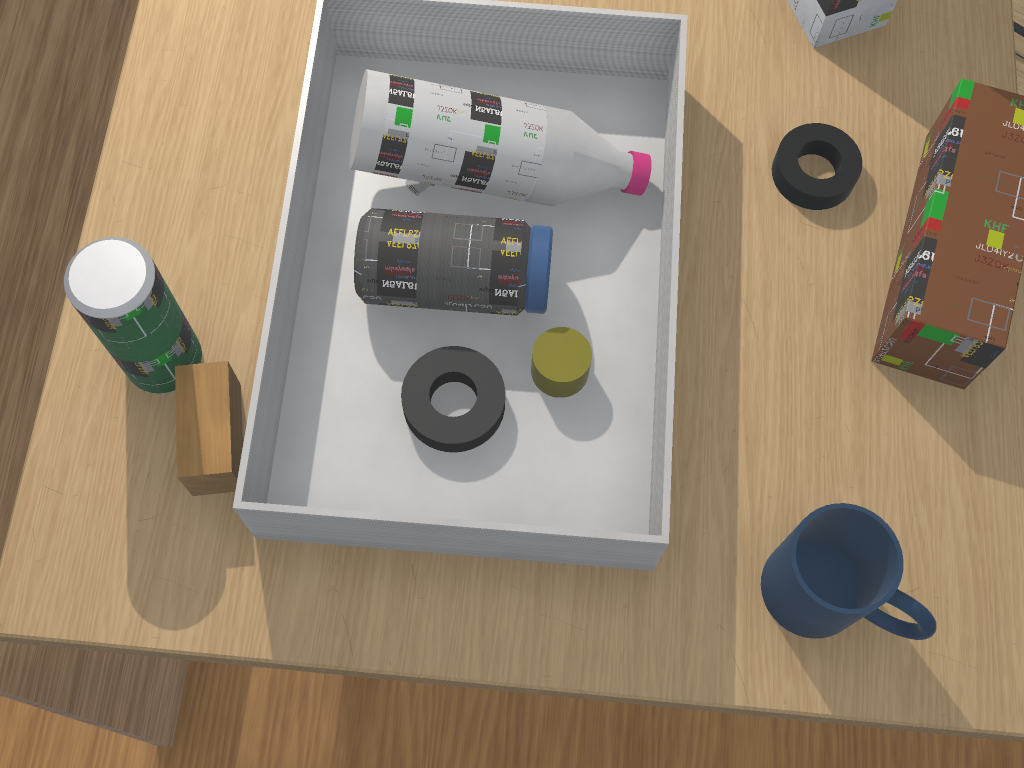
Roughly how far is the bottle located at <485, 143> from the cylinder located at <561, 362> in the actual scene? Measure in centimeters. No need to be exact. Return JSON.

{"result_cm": 15}

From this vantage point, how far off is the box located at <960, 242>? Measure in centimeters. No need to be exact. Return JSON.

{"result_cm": 80}

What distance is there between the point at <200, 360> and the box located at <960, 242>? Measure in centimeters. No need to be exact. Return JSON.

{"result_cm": 51}

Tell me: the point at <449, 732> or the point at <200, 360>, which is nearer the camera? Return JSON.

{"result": "point at <200, 360>"}

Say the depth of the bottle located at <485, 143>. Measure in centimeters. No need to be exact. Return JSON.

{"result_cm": 82}

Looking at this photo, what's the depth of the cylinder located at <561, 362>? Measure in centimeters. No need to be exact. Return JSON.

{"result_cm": 81}

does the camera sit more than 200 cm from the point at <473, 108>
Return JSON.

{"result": false}

